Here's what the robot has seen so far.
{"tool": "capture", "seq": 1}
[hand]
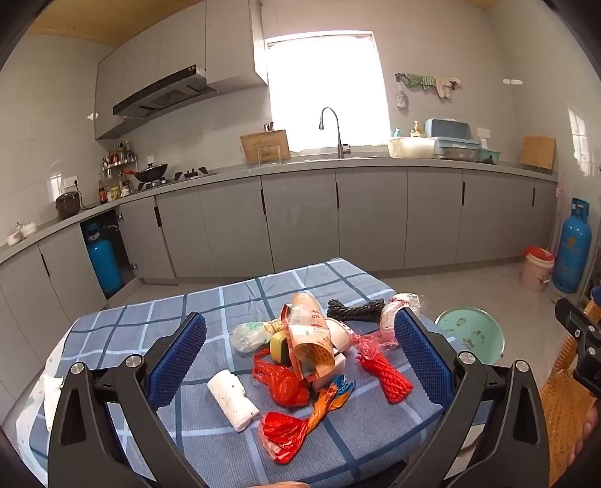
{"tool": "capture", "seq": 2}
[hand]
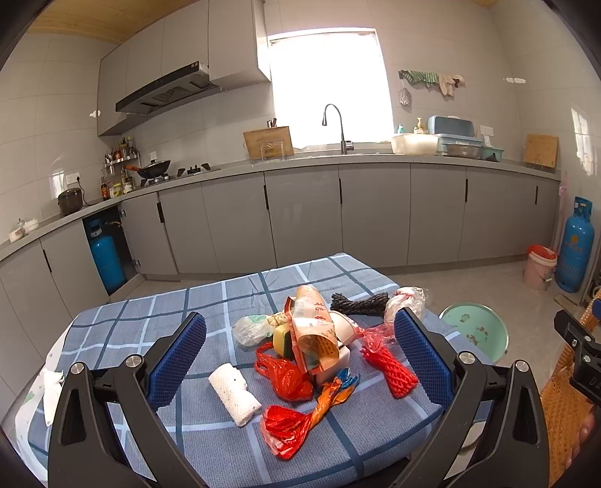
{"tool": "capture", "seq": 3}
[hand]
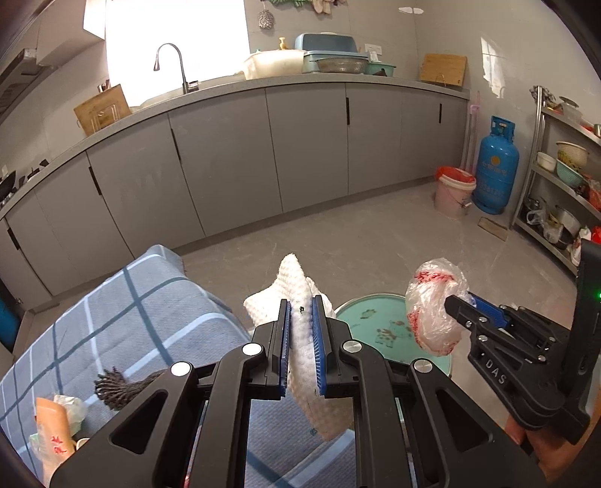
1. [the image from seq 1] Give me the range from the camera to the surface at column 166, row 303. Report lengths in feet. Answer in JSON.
{"value_ft": 1.8}
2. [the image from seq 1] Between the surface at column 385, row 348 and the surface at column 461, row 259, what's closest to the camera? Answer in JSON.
{"value": "surface at column 385, row 348"}
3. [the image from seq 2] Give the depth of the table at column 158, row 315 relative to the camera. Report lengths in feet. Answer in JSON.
{"value_ft": 1.6}
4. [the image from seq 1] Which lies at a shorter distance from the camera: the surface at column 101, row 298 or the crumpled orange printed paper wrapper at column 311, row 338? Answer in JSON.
{"value": "crumpled orange printed paper wrapper at column 311, row 338"}
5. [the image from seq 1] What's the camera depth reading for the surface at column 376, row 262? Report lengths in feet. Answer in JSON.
{"value_ft": 4.6}
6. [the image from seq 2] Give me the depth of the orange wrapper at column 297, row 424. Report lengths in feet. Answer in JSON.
{"value_ft": 0.7}
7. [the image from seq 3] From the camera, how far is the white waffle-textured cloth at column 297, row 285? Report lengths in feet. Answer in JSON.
{"value_ft": 0.4}
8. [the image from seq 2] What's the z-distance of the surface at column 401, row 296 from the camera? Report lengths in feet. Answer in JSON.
{"value_ft": 1.2}
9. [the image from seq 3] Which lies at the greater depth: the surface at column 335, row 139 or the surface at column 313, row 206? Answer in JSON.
{"value": "surface at column 313, row 206"}
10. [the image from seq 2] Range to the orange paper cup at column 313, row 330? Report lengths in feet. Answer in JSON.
{"value_ft": 0.9}
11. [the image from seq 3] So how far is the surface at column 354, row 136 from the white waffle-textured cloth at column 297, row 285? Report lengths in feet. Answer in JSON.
{"value_ft": 3.9}
